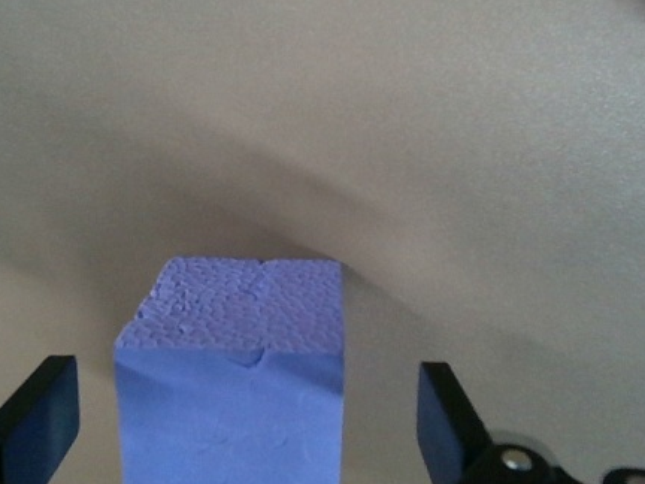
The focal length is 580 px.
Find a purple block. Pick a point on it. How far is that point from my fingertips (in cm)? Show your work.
Where the fingertips would meet: pixel (249, 389), depth: about 16.4 cm
Purple block: pixel (232, 405), depth: about 14.9 cm
Ahead = object depth - fingertip depth = 14.9 - 16.4 = -1.5 cm
Right of the fingertips: about -0.3 cm
Down from the fingertips: about -0.2 cm
Straight-line distance = sqrt(ahead^2 + right^2 + down^2) = sqrt((-1.5)^2 + (-0.3)^2 + (-0.2)^2) = 1.5 cm
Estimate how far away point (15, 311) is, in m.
0.213
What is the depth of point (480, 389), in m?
0.206
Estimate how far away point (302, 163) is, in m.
0.190
